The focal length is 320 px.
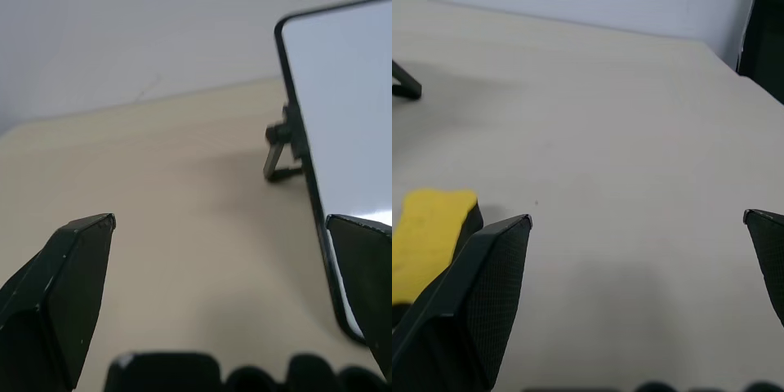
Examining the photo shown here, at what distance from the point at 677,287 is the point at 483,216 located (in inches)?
4.37

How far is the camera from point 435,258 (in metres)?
0.142

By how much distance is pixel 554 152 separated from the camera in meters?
0.245

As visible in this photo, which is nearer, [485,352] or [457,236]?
[485,352]

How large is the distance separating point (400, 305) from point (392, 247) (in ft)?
0.096

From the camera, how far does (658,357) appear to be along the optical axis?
0.128 meters

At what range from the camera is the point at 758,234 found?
94mm

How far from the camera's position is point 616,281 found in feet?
0.503

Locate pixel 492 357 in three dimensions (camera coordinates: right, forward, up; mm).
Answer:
(-21, 72, -36)

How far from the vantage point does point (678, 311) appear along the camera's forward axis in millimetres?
144

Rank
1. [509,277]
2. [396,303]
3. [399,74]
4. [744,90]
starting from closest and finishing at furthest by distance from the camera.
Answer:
[509,277], [396,303], [399,74], [744,90]

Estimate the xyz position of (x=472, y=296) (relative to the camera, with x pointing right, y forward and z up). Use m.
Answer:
(-0.022, 0.062, -0.019)

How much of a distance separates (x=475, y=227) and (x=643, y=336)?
97 mm

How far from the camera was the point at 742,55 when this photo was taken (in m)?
0.678

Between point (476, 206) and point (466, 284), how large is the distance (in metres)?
0.112

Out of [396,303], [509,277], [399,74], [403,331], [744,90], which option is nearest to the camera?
[403,331]

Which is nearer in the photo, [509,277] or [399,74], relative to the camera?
[509,277]

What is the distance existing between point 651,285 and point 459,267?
107 millimetres

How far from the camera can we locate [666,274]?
0.160m

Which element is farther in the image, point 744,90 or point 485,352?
point 744,90

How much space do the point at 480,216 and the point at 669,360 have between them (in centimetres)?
11.5

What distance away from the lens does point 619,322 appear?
138 millimetres

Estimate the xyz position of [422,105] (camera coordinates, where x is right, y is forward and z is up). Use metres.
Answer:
(-0.139, 0.278, 0.076)
